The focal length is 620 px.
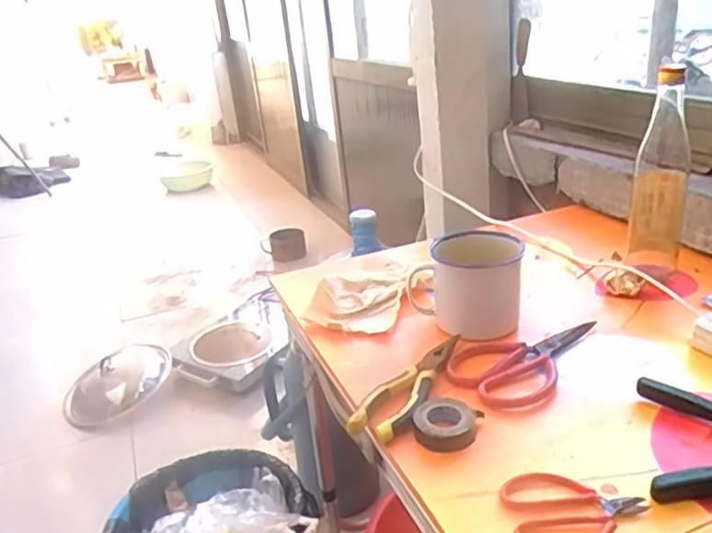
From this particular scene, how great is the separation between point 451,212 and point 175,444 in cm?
86.3

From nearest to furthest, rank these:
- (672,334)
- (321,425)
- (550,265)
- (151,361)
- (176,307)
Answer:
(672,334) < (550,265) < (321,425) < (151,361) < (176,307)

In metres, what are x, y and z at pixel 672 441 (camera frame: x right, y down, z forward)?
(0.269, 0.149, 0.528)

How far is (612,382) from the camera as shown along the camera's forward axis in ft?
1.99

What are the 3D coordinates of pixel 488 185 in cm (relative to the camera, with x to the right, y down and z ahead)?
(26.3, -16.1, 122.9)

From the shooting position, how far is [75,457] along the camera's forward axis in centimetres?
145.2

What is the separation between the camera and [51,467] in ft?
4.70

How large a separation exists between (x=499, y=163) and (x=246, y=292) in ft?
3.53

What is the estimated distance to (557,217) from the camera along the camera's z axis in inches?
39.27

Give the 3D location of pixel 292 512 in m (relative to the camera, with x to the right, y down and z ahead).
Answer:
(-0.087, 0.339, 0.858)

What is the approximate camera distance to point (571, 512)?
463 millimetres

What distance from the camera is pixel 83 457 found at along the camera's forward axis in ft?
4.79

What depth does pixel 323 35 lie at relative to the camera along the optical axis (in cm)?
176.0

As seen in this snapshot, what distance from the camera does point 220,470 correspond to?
1018mm

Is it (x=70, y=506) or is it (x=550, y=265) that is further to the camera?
(x=70, y=506)

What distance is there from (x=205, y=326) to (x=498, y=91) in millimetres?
1164

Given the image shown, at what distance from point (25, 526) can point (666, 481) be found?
141.2cm

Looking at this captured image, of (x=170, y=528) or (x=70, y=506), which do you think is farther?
(x=70, y=506)

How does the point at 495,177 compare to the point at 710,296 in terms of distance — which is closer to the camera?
the point at 710,296

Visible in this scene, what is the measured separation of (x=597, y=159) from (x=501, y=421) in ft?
1.84

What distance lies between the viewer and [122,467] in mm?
1455

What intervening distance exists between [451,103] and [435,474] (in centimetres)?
77.1

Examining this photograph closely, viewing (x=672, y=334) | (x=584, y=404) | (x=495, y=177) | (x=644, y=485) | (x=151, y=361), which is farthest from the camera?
(x=151, y=361)
